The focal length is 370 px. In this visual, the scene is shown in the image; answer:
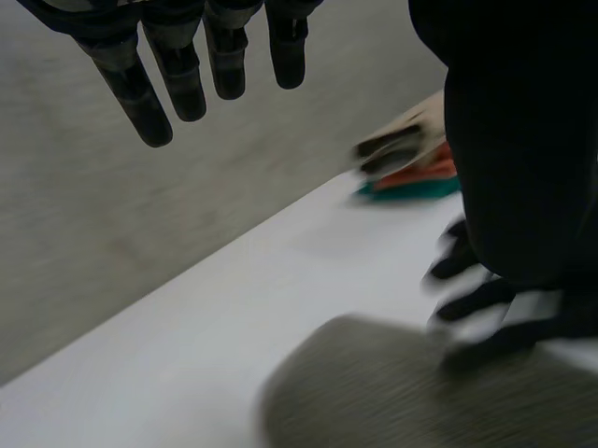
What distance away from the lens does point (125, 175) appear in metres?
0.662

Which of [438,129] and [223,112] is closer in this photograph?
[438,129]

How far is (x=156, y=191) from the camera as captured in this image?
0.701 metres

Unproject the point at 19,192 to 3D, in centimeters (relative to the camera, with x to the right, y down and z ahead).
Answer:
(-43.2, -5.3, 56.0)

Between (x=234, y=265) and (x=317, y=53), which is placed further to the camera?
(x=317, y=53)

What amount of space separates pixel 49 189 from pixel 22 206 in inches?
1.78

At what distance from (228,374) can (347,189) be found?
1.865ft

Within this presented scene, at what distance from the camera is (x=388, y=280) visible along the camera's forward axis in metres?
0.462

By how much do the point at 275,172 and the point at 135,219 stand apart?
1.133ft

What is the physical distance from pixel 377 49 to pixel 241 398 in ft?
3.572

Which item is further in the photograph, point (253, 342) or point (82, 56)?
point (82, 56)

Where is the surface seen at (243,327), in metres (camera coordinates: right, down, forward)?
(-0.073, 0.130, 0.475)

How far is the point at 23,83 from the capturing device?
21.87 inches

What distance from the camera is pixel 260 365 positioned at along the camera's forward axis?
0.394 m

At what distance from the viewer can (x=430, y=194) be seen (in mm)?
650

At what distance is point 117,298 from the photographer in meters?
0.663

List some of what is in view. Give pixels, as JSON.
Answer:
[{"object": "towel", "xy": [392, 393]}]

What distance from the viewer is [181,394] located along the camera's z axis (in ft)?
1.292
